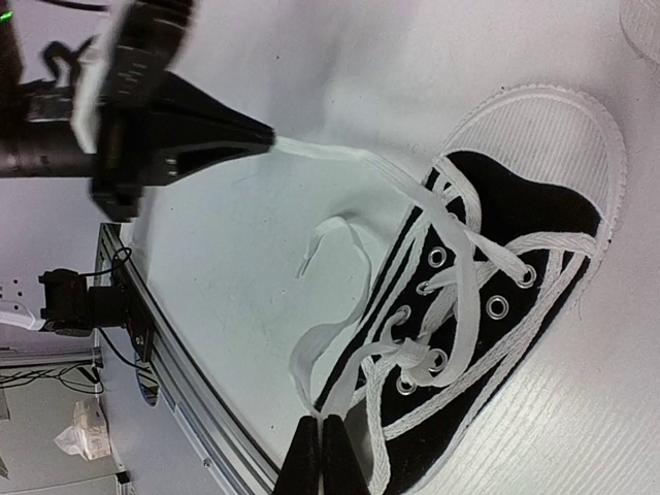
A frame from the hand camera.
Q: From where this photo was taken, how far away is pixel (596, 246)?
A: approximately 11 cm
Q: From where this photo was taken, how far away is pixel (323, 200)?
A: approximately 25 cm
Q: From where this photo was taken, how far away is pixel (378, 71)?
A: approximately 22 cm
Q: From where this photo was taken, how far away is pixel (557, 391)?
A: approximately 14 cm
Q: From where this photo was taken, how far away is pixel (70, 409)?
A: approximately 69 cm
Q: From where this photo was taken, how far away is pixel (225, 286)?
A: approximately 33 cm
